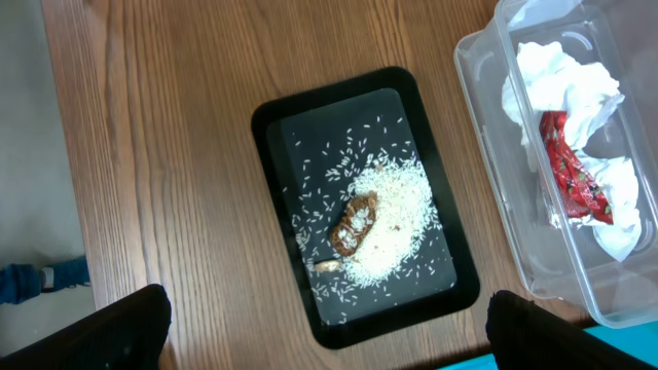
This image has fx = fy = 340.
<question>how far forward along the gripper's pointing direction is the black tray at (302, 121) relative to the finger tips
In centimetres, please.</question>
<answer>Still 31.9 centimetres.</answer>
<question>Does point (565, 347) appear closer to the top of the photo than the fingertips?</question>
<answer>Nope.</answer>
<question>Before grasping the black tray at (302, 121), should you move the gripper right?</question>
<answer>Nope</answer>
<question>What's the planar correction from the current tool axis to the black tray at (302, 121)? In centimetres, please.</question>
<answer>Move 3.3 centimetres left and 3.4 centimetres down.</answer>
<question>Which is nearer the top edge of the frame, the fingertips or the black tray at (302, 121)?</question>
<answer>The black tray at (302, 121) is nearer the top of the frame than the fingertips.</answer>
